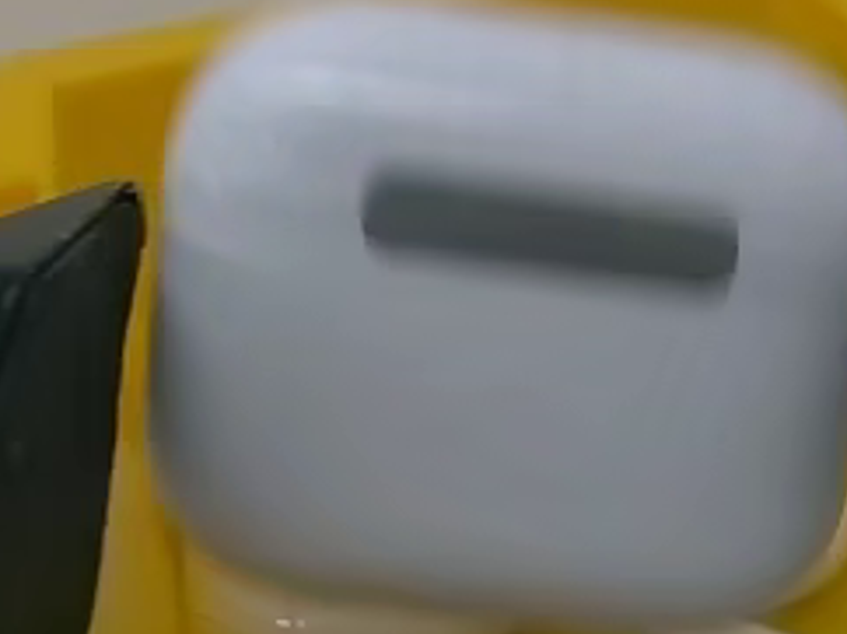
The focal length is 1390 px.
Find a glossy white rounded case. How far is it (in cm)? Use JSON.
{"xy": [523, 313], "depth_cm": 8.9}
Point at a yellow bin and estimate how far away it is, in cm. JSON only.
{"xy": [82, 113], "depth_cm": 17.5}
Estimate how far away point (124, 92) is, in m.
0.175
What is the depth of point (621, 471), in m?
0.090
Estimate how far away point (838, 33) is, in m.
0.183
